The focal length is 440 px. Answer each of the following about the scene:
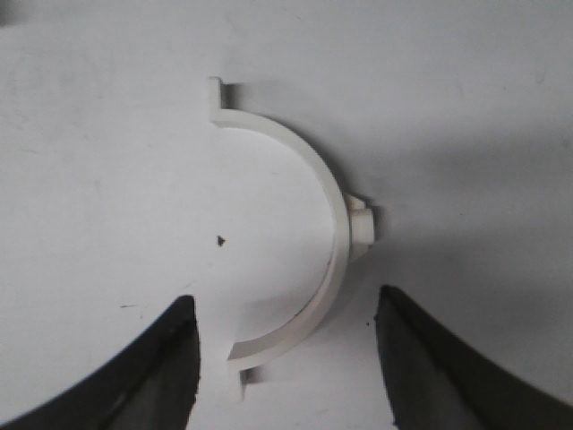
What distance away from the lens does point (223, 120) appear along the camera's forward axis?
20.8 centimetres

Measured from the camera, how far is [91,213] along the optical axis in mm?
227

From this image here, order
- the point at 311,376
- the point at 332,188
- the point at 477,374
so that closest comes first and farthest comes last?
the point at 477,374 < the point at 332,188 < the point at 311,376

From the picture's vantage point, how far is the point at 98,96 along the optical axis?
22.7 cm

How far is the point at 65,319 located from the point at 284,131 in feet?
0.483

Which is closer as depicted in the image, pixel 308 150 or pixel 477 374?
pixel 477 374

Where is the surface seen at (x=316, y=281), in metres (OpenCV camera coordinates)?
(0.017, 0.039, 0.226)

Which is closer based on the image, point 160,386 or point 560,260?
point 160,386

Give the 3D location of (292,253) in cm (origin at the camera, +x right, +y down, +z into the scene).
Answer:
(0.4, 2.5, 22.6)

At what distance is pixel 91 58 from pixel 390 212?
0.563 feet

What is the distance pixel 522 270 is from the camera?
223mm

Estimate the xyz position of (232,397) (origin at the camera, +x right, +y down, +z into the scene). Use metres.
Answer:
(-0.025, 0.092, 0.213)

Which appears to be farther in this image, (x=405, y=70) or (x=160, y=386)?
(x=405, y=70)

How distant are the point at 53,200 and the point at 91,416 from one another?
189 mm

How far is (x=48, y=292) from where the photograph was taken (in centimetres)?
22.8

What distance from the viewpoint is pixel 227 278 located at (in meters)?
0.226

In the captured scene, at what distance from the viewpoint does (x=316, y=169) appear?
0.206 metres

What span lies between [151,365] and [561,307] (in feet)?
0.715

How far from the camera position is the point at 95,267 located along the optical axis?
0.746 feet

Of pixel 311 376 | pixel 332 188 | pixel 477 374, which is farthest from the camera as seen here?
pixel 311 376

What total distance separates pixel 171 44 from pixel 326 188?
10.9 cm

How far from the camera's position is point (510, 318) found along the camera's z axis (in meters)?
0.223

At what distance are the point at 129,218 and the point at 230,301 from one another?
6.7 centimetres
